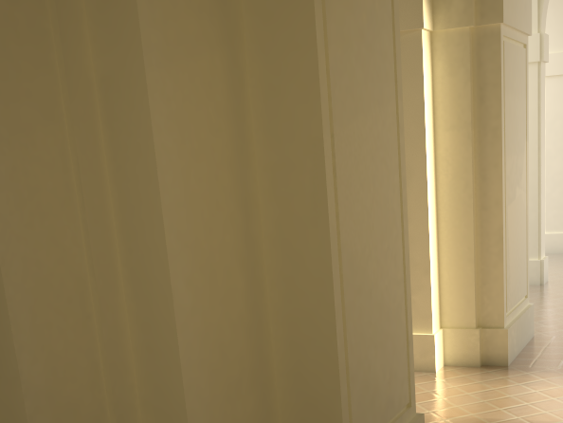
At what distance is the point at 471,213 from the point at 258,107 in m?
4.52

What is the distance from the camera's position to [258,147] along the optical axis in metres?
5.11

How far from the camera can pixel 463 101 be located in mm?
8942

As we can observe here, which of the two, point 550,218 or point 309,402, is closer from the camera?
point 309,402

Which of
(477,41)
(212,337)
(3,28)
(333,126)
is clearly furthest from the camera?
(477,41)

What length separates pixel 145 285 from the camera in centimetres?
435

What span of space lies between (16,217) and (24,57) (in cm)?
71

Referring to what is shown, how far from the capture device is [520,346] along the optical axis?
959cm

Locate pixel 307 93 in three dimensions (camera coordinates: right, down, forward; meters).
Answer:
(0.15, -0.65, 4.92)

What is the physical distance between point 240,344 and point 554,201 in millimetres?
13924

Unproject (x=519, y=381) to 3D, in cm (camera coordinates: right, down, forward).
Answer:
(248, 173, 836)

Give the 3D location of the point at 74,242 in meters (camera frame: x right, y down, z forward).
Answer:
(-1.01, 0.16, 4.18)

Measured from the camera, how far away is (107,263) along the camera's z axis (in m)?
4.32

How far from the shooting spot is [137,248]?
4.35 m

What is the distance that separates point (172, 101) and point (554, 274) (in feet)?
39.0

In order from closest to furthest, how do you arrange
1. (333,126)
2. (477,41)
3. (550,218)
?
(333,126)
(477,41)
(550,218)

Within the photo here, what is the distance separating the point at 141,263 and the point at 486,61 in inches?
223

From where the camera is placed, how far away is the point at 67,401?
13.2 feet

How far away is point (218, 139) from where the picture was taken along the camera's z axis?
4.76 m

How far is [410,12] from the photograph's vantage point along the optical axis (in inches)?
345

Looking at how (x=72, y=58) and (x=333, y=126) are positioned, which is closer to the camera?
(x=72, y=58)

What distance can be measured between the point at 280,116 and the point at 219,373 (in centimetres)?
153

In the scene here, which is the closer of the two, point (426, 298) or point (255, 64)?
point (255, 64)
